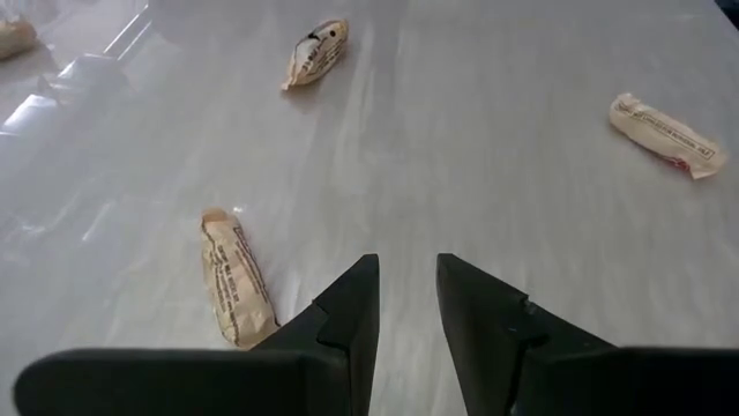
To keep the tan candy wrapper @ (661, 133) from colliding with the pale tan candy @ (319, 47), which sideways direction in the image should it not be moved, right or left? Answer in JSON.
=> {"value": "left"}
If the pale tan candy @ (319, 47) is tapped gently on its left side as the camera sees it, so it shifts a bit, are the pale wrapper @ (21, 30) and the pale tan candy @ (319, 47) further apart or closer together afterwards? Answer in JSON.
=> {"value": "further apart"}
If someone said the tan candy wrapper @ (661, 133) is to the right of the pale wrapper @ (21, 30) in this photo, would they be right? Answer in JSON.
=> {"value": "yes"}
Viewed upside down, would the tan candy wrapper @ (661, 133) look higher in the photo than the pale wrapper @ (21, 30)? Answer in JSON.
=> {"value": "yes"}
